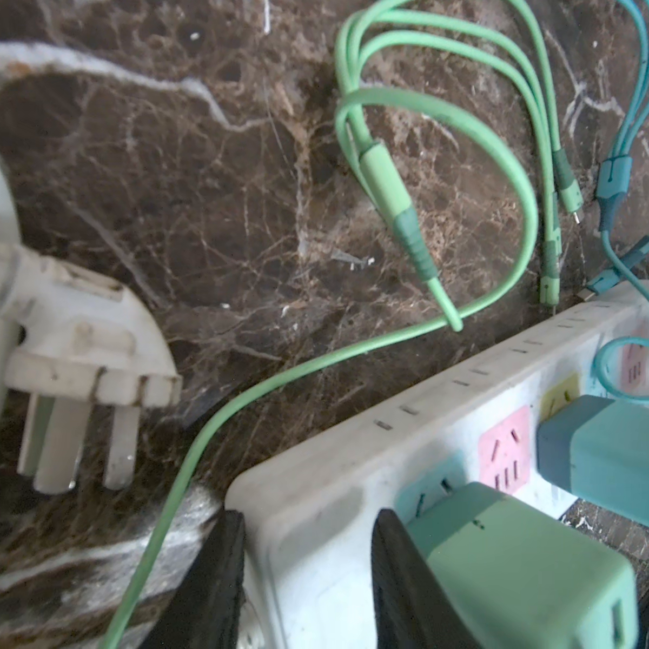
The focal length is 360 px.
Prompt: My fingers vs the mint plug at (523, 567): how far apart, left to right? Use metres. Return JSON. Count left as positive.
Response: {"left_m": -0.053}

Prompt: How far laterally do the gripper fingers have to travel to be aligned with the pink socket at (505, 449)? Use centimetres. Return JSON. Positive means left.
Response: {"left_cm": -7.7}

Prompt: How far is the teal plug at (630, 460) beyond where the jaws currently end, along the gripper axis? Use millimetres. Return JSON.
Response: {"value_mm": 34}

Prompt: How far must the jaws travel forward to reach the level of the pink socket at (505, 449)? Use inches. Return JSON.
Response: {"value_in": 1.7}

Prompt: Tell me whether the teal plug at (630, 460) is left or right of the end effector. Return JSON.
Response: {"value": "right"}

